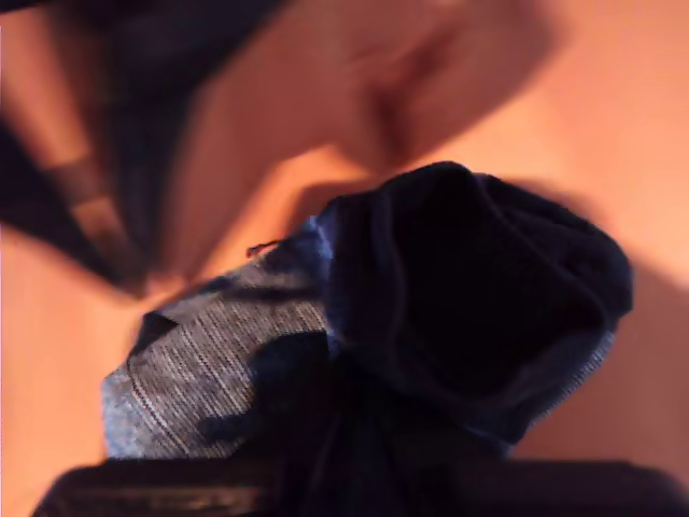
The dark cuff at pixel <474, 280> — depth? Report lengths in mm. 104
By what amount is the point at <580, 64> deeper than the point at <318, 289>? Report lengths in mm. 24
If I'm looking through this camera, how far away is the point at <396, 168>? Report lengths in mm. 149
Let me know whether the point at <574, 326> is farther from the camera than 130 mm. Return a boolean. False
